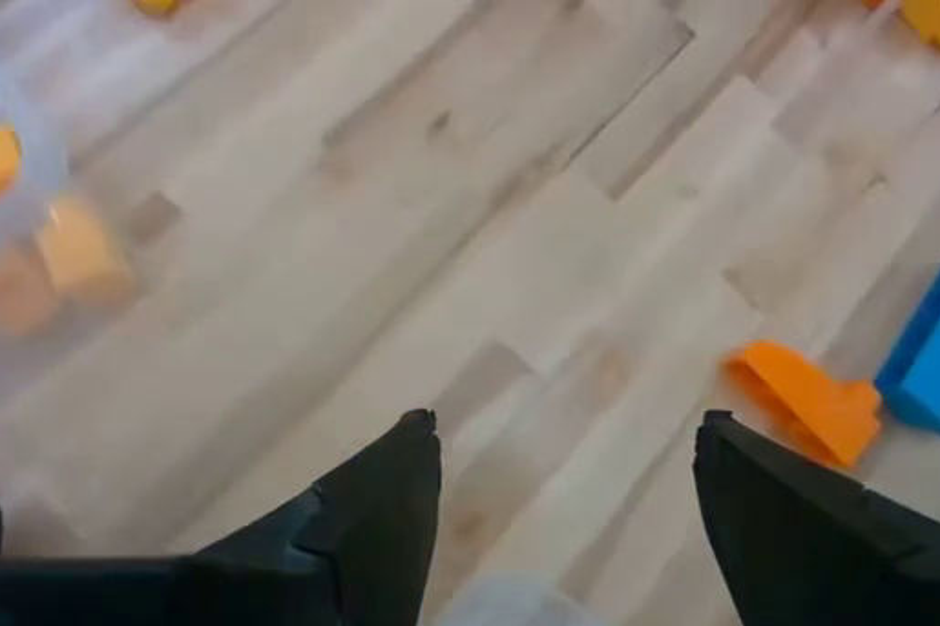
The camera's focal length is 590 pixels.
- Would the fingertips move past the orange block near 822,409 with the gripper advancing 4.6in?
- No
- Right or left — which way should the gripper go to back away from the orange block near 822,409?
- Left
